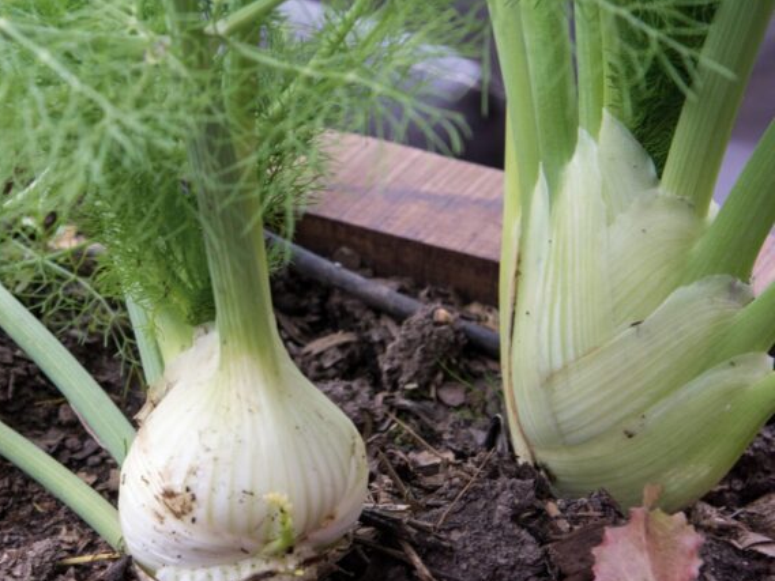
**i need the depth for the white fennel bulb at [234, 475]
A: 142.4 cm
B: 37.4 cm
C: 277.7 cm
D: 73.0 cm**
D

